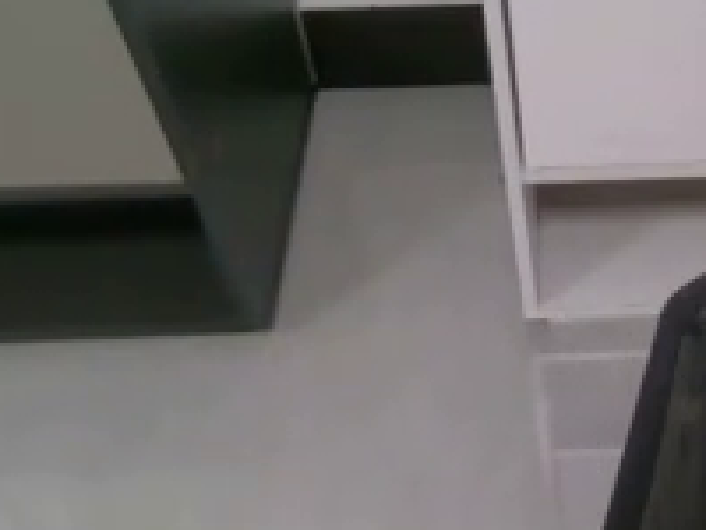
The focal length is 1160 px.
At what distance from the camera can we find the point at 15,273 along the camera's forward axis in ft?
2.695

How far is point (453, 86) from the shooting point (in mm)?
931

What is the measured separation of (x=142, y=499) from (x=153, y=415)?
6.0cm

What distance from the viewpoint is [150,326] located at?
797mm

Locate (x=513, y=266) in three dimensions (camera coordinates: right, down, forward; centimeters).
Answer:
(11.0, 0.2, 80.4)

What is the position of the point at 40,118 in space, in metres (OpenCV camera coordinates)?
(-0.160, -0.075, 0.674)

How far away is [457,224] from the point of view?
0.830 meters

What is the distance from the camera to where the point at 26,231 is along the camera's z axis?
849mm

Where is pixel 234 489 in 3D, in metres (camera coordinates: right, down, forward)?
(-0.070, 0.137, 0.724)

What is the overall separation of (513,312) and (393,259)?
97mm

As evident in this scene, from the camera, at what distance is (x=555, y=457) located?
0.697m

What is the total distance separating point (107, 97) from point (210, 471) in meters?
0.231

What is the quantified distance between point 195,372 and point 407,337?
13.7 centimetres

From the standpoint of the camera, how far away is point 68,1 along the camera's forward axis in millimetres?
616

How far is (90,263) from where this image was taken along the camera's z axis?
81.3cm

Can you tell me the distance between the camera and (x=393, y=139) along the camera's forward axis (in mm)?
907

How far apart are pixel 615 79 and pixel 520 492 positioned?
9.91 inches

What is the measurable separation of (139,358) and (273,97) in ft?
0.665
